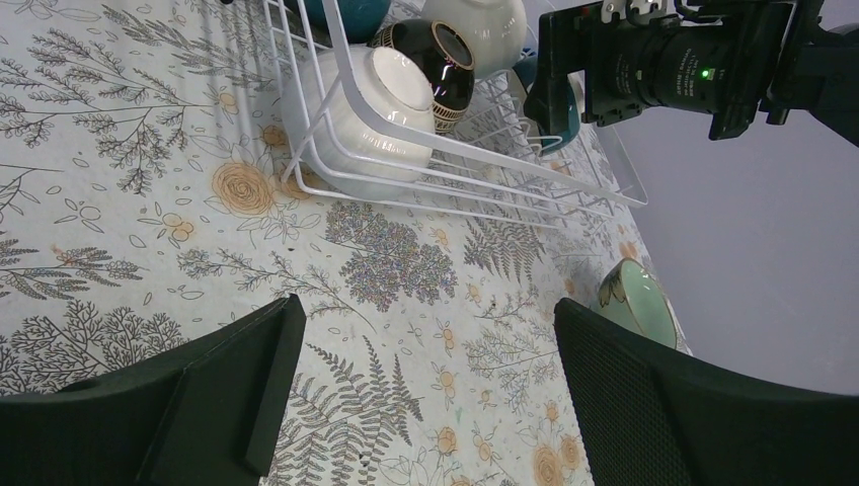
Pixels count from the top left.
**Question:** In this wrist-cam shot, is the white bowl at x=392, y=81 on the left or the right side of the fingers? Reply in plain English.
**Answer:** Left for the white bowl at x=392, y=81.

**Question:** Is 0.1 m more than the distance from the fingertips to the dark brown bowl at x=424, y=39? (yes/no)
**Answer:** No.

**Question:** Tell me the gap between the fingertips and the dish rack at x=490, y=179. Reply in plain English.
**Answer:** About 0.377 m.

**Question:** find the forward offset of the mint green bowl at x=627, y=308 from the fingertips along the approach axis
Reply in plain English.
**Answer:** Close to 0.171 m.

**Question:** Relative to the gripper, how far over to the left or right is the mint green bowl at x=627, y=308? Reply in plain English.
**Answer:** Roughly 0.215 m right.

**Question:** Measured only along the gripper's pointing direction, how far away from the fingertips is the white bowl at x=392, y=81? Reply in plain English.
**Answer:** That'd be 0.185 m.

